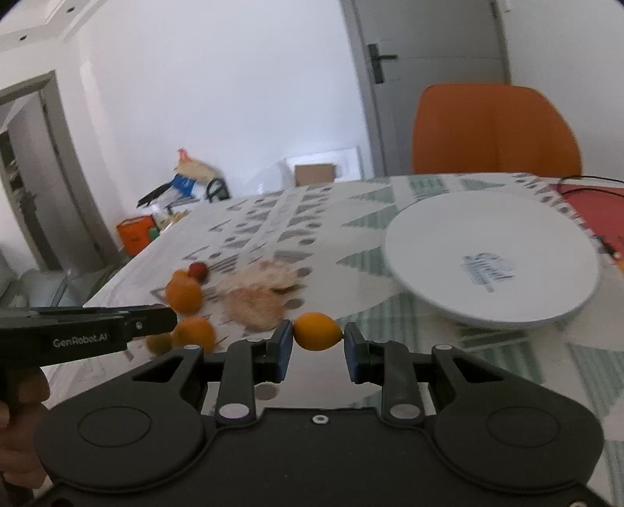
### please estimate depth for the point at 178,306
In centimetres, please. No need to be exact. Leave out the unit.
27

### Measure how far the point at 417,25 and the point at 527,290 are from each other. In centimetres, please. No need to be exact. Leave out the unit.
160

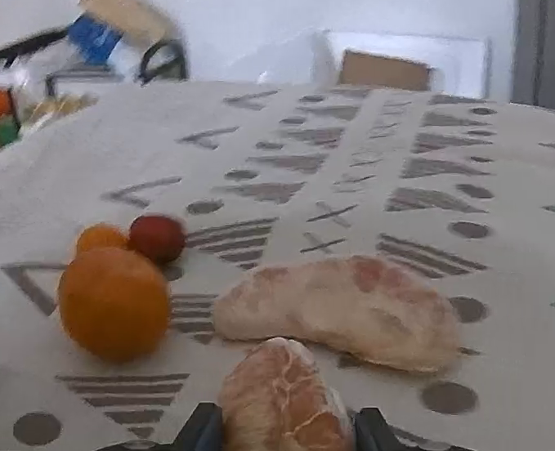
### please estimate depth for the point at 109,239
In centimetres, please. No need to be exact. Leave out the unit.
25

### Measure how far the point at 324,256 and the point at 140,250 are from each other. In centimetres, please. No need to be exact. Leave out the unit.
8

